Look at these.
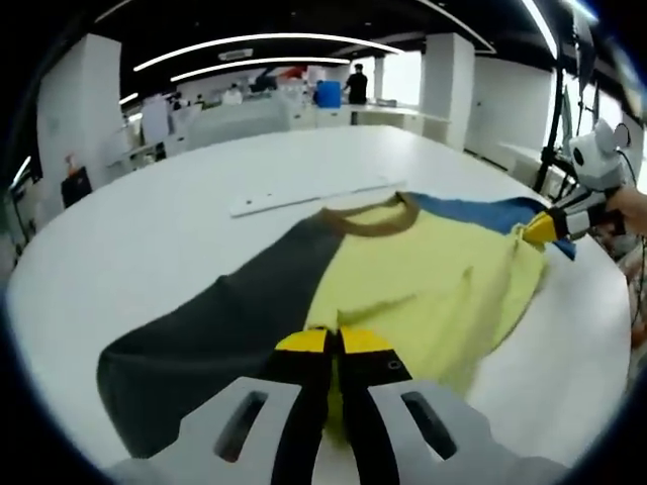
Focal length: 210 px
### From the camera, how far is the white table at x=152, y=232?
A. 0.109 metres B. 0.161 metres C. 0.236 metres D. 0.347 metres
C

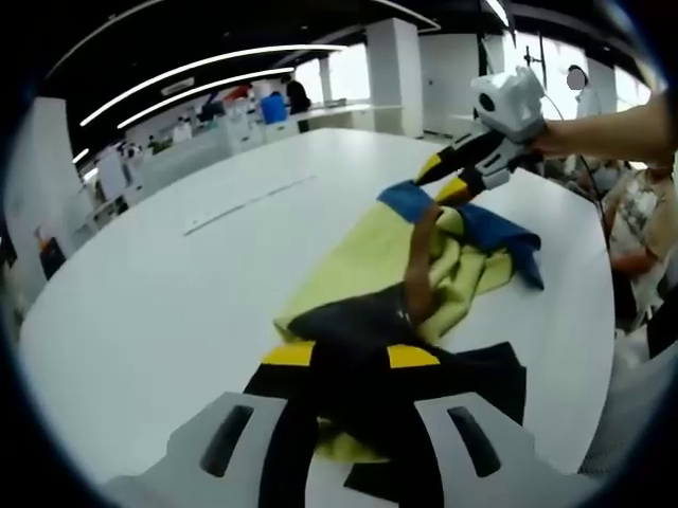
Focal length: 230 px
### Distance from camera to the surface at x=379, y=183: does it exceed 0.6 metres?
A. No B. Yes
A

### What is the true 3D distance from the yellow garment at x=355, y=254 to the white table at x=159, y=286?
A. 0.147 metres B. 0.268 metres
B

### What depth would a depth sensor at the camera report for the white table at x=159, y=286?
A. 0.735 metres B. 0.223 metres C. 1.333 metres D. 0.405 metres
B

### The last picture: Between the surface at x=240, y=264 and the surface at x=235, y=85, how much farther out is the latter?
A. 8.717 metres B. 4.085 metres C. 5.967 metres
B

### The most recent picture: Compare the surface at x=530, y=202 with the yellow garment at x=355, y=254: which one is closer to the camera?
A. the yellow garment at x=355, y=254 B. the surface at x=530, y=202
A

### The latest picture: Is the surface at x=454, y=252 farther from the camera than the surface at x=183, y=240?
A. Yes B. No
B

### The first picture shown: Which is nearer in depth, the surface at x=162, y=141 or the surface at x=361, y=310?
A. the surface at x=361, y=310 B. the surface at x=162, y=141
A

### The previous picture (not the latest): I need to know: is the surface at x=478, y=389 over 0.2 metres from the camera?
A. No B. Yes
A

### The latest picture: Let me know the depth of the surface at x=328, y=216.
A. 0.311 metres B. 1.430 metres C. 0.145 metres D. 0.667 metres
A

